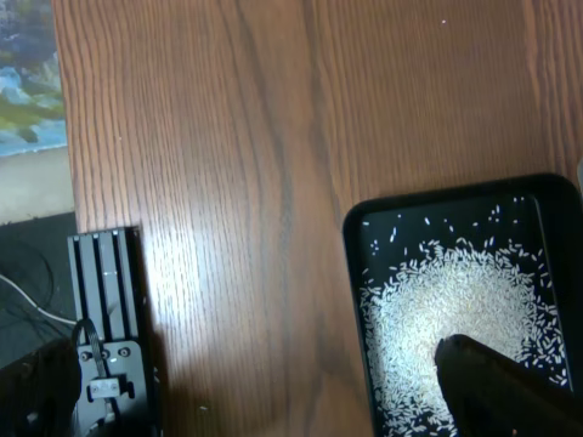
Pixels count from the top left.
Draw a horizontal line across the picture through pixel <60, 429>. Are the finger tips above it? yes
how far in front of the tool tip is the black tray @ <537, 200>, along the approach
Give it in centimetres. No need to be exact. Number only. 24
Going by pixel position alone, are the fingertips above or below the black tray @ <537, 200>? below
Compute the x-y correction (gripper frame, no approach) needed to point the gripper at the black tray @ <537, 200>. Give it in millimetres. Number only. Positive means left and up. [-243, -62]
